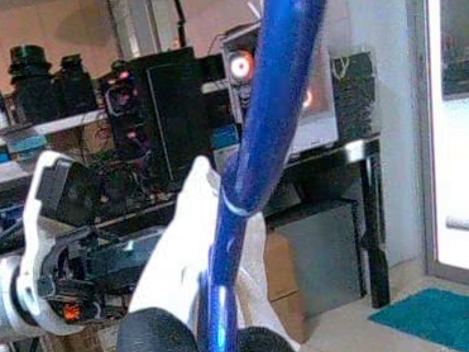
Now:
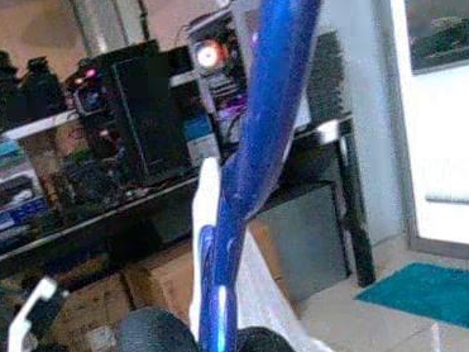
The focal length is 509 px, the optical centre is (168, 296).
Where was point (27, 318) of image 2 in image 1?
moved
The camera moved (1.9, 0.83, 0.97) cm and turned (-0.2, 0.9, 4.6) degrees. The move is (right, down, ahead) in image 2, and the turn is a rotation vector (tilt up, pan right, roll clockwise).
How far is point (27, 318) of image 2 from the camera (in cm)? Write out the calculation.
In image 1: it moved, so can't triangulate
Estimated depth ≈ 43.9 cm
